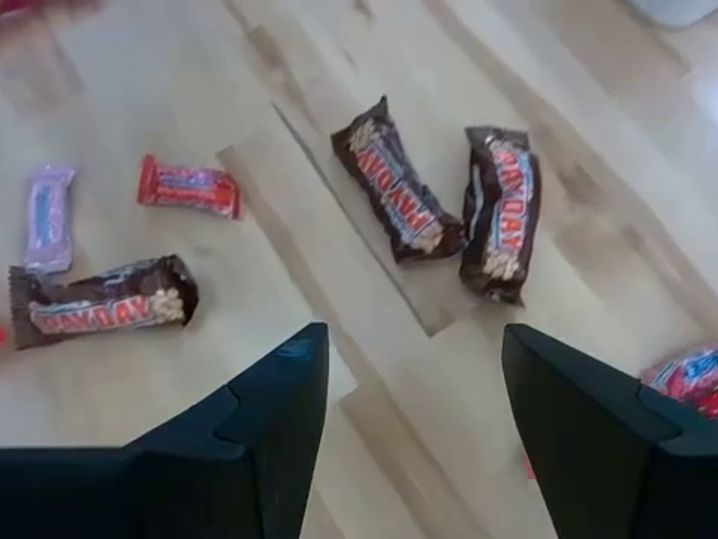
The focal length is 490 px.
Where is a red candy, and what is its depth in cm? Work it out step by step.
Pixel: (172, 186)
Endpoints: (141, 178), (239, 194)
Apparent span = √((239 - 141)² + (194 - 178)²) = 99 px
Actual span ≈ 5.5 cm
Distance = focal length · actual span / apparent span = 490 · 5.5 / 99 = 27.2 cm
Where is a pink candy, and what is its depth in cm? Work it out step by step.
Pixel: (50, 234)
Endpoints: (29, 219), (70, 219)
Apparent span = 70 - 29 = 41 px
Actual span ≈ 2.1 cm
Distance = focal length · actual span / apparent span = 490 · 2.1 / 41 = 25.1 cm
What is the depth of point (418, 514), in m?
0.230
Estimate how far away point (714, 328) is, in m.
0.254
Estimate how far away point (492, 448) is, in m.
0.238
